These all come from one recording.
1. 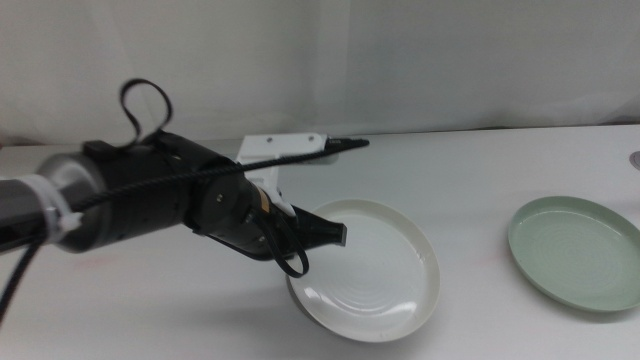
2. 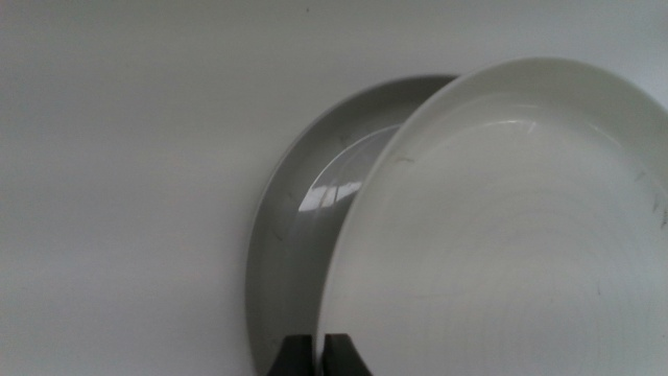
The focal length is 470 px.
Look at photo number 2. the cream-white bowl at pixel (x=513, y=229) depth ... 0.149m
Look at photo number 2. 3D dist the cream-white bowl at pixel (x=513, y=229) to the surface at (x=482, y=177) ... 0.019m
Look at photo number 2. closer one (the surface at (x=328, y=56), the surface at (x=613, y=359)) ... the surface at (x=613, y=359)
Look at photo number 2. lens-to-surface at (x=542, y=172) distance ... 0.155m
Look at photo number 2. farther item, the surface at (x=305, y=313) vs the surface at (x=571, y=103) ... the surface at (x=305, y=313)
